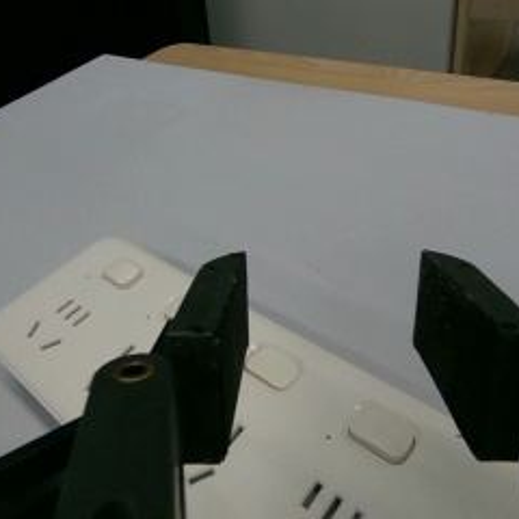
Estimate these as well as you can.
Which lateral direction should the button at [381, 431] be displaced in so that it is horizontally centred in the frame, the camera remaining stationary?
=> left
what move in the camera's directions, left/right, up/down and forward/back, gets the button at [381, 431] to where the white power strip at [347, 453] is? (in centimetres) Positive means right and down and forward.
=> -1.0, +0.5, -0.2
Based on the photo, is the button at [381, 431] narrow enough to grip with fingers that open to 3 cm? (Y/N)
=> Y.
